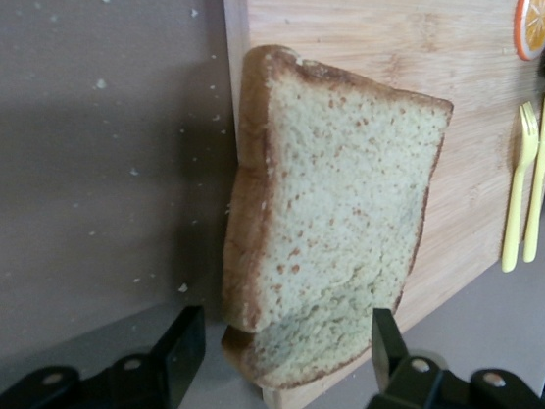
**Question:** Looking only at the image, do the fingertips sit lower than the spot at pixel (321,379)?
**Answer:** No.

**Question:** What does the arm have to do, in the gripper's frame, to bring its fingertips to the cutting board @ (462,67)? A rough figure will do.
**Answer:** Move 10 cm right, 12 cm up and 8 cm forward.

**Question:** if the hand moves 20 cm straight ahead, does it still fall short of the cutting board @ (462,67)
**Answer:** no

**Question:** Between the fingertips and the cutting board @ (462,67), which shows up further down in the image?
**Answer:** In the image, the fingertips appear further down.

